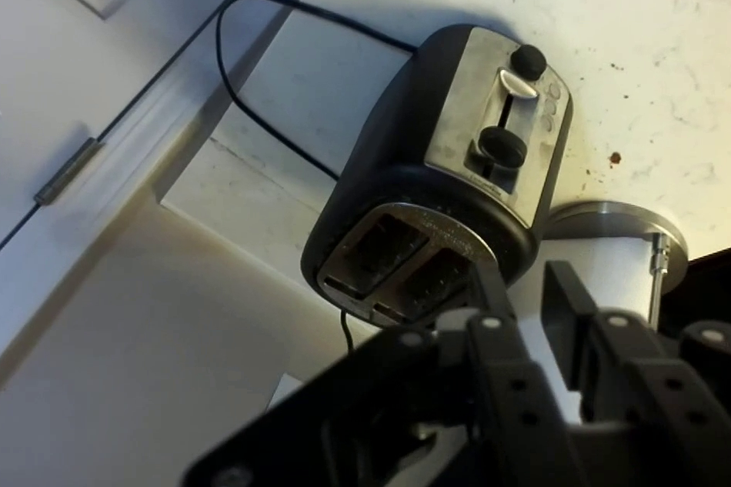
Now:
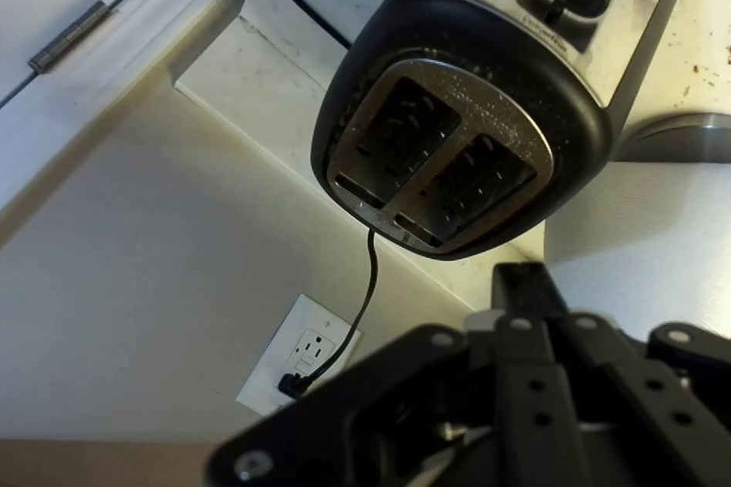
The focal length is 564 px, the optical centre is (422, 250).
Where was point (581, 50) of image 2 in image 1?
[509, 192]
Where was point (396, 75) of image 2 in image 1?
[380, 213]
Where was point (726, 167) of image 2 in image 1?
[620, 240]
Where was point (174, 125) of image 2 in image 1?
[162, 237]
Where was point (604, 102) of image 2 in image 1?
[528, 224]
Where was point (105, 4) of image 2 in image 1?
[95, 139]
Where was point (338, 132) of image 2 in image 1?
[329, 248]
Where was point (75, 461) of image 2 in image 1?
out of view
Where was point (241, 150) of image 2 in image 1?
[222, 252]
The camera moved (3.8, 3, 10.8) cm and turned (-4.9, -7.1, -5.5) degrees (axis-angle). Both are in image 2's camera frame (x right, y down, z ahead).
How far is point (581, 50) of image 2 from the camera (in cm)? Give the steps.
Match in image 1: (509, 192)
Lens distortion: small
Without the rotation = (509, 192) rotated by (4.9, 7.1, 5.5) degrees = (592, 153)
Parallax in y = 153 − 50 = 103 px
Pixels from centre = 153 − 250 = -97 px
Depth = (focal length × move down − pixels from centre × move ahead) / parallax = (564 × 3 − (-97) × 10.8) / 103 = (1692 − (-1047.6)) / 103 = 2739.6 / 103 = 26.6 cm
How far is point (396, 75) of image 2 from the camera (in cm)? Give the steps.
Match in image 1: (380, 213)
Lens distortion: small
Without the rotation = (380, 213) rotated by (4.9, 7.1, 5.5) degrees = (456, 164)
Parallax in y = 164 − 75 = 89 px
Pixels from centre = 164 − 250 = -86 px
Depth = (focal length × move down − pixels from centre × move ahead) / parallax = (564 × 3 − (-86) × 10.8) / 89 = (1692 − (-928.8)) / 89 = 2620.8 / 89 = 29.4 cm
